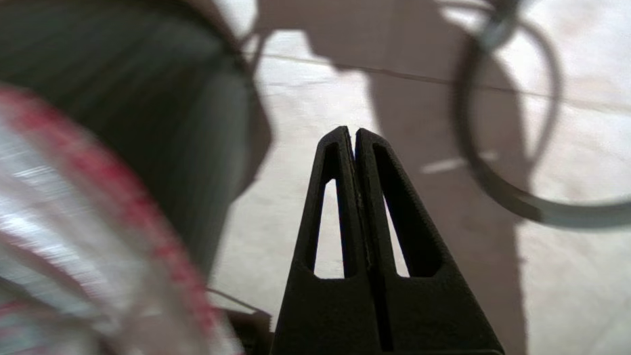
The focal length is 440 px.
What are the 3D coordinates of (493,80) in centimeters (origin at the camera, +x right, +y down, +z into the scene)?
(13.5, -7.4, 32.4)

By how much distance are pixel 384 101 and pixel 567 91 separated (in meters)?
0.138

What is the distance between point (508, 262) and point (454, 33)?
0.256m

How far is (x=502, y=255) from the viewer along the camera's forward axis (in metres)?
0.440

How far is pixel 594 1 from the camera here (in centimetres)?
28.2

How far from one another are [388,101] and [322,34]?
74 mm

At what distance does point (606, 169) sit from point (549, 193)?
0.049 metres

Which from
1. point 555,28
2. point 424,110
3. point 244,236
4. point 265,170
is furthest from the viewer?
point 244,236

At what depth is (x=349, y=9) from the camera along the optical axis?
300 mm

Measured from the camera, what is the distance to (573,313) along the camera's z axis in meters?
0.482

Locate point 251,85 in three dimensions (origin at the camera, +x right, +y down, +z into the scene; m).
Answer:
(-0.052, -0.075, 0.346)

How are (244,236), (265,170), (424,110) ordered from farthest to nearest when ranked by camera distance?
(244,236) → (265,170) → (424,110)

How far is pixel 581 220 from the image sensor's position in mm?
400

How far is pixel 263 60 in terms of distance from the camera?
1.088 ft

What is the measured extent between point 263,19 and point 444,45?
0.437ft

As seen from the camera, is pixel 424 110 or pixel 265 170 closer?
pixel 424 110

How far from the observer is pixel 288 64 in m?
0.332

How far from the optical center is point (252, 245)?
46.6cm

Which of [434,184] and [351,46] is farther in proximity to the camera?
[434,184]

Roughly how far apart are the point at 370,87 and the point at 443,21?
0.072 meters

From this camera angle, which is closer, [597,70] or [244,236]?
[597,70]

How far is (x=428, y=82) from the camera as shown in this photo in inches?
13.00

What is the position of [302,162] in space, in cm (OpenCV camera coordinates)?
(-1.2, -1.4, 39.2)
